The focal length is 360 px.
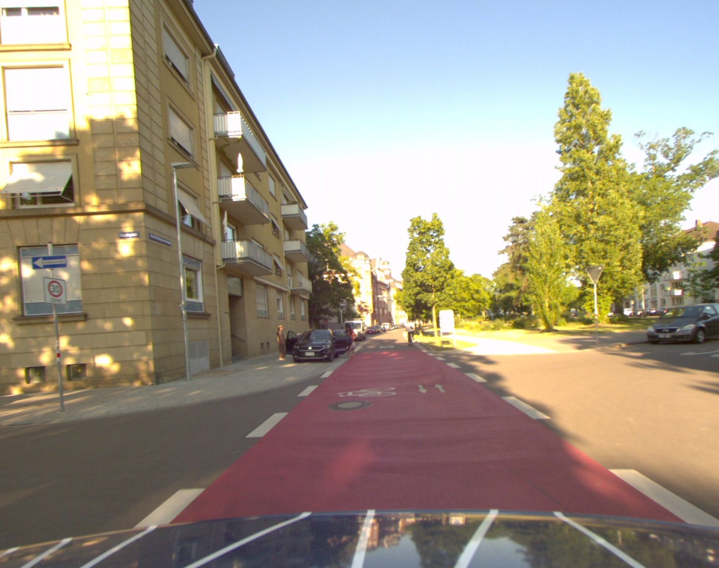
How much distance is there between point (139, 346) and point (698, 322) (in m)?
20.3

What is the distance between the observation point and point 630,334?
1854 cm

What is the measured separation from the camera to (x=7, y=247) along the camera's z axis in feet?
37.6

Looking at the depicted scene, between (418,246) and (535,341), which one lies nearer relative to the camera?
(535,341)

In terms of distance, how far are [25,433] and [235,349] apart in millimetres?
12093

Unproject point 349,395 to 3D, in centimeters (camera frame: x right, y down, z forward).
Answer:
(-22, 264, 838)

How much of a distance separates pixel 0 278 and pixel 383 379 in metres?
11.8

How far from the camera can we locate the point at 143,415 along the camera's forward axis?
8128 millimetres

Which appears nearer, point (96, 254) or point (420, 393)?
point (420, 393)

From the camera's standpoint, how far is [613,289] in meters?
29.9

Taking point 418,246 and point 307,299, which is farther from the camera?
point 307,299

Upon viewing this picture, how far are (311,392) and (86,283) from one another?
7.76 meters

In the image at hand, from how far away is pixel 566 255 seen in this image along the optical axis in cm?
3069

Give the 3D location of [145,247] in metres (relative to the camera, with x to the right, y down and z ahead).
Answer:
(-6.49, -1.05, 11.55)

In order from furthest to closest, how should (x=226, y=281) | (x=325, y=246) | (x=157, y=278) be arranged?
(x=325, y=246)
(x=226, y=281)
(x=157, y=278)

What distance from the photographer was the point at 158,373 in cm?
1177

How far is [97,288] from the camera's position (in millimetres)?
11336

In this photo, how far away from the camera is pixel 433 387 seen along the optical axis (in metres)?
8.14

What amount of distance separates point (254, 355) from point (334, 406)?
13.8 m

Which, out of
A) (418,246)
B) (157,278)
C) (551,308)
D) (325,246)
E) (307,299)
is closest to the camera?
(157,278)

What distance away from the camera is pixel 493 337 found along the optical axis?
81.0ft

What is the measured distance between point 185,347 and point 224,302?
13.3ft

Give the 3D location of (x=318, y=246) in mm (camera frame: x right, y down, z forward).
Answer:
(-4108, -3751, 38561)
